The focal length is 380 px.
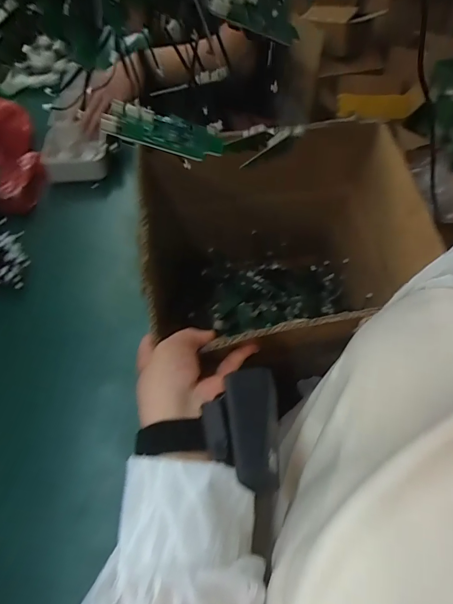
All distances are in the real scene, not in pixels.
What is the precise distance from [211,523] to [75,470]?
215 millimetres

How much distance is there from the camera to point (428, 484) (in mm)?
168

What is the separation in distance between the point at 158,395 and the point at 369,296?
0.385m

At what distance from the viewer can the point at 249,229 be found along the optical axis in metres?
0.635

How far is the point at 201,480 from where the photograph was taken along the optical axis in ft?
0.720

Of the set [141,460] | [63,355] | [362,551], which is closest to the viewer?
[362,551]

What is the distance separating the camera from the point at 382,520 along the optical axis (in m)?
0.171

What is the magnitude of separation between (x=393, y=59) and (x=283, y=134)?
1229mm

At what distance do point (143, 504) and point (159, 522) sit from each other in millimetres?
16

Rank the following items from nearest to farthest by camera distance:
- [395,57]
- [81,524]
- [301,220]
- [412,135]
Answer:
[81,524] < [301,220] < [395,57] < [412,135]

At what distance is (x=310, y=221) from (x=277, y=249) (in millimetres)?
80

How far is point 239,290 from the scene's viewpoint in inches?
25.98

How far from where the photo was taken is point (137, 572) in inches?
8.20

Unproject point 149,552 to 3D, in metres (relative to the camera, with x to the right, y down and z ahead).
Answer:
(-0.041, 0.135, 0.210)

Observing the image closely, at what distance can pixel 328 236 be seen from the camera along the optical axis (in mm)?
640

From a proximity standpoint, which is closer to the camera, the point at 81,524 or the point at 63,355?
the point at 81,524

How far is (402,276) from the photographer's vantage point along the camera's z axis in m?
0.470

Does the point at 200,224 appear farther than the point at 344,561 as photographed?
Yes

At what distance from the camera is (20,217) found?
0.602m

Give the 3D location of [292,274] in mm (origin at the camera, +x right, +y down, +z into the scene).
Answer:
(124, -53, 695)

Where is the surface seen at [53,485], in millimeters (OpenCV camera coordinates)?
(-163, 172, 366)

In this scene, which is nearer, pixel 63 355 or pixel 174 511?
pixel 174 511

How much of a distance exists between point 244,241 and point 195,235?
0.086 meters
